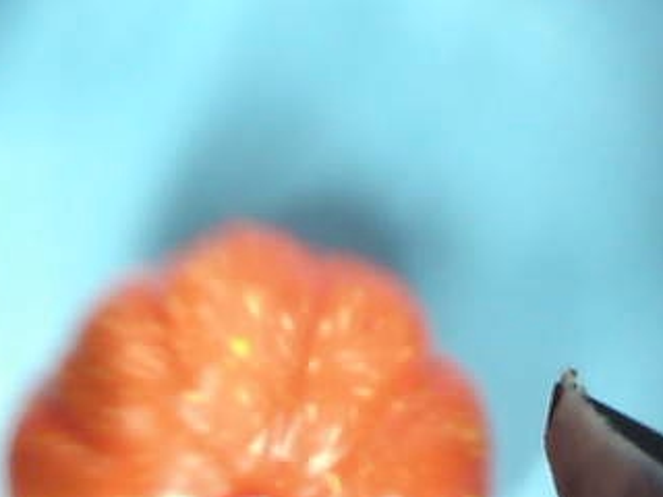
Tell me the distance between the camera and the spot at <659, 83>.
Roughly 18 centimetres.
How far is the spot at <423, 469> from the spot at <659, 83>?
Around 9 centimetres.
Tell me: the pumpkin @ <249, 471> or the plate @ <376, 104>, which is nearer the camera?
The pumpkin is in front.
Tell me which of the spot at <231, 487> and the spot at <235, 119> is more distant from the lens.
The spot at <235, 119>, I'd say.
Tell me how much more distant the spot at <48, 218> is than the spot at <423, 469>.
The gap is 5 centimetres.
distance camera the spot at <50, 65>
It's 18 centimetres away.
